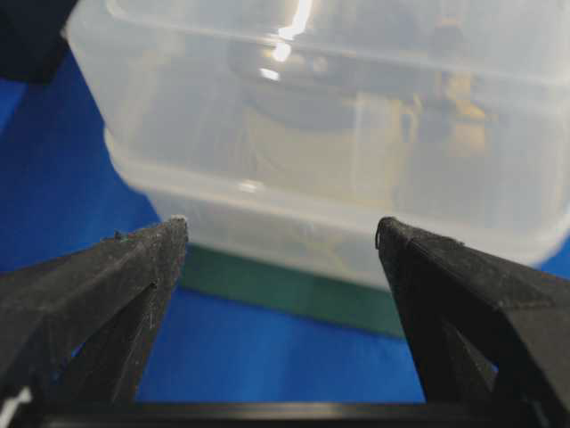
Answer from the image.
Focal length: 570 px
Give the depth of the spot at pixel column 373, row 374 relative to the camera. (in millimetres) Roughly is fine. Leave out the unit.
266

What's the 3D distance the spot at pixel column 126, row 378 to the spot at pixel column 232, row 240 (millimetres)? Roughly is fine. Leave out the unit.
158

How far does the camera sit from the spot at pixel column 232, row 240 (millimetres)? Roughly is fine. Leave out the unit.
281

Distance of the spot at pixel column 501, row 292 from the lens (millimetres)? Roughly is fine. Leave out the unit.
100

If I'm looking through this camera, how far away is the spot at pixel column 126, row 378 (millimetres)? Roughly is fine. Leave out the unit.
126

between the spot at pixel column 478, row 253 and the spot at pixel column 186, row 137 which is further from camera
spot at pixel column 186, row 137

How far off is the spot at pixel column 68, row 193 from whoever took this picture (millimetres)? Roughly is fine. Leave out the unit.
329

